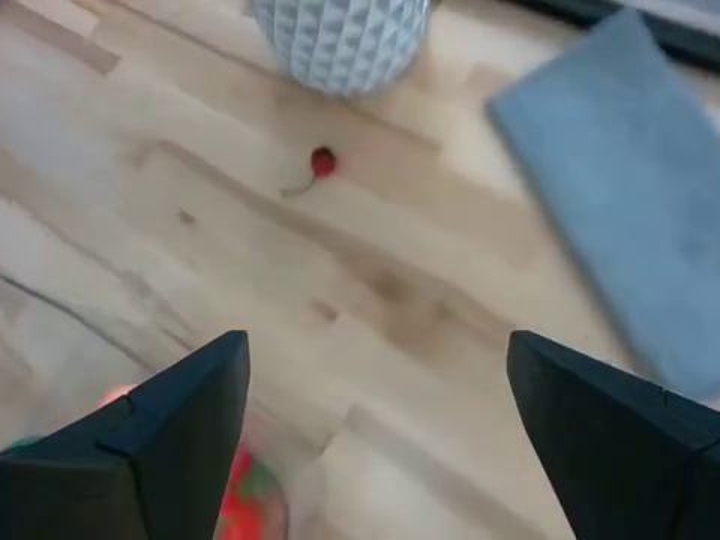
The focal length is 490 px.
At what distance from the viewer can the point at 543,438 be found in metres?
0.094

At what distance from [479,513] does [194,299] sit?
0.252 m

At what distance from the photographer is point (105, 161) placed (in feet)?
1.412

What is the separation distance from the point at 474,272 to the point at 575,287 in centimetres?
6.5

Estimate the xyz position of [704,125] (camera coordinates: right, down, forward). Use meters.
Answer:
(0.223, -0.094, 0.320)

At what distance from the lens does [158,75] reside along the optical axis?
0.441 meters

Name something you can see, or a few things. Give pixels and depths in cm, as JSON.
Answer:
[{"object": "folded grey cloth", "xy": [663, 225], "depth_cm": 31.5}, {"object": "thin stem", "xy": [302, 189], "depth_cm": 38.3}]

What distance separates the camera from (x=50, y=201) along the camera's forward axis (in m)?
0.432

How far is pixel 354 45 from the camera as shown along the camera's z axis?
33.2 cm

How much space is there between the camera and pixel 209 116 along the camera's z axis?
41.8cm

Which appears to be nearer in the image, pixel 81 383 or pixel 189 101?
pixel 81 383

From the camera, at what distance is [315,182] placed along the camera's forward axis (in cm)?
38.2

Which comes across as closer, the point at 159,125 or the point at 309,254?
the point at 309,254

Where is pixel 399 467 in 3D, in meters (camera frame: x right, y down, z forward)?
(0.026, 0.129, 0.320)

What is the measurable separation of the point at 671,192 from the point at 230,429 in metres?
0.331

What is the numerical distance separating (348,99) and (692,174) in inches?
9.73

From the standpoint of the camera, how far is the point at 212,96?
16.63 inches

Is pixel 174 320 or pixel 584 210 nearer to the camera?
pixel 584 210
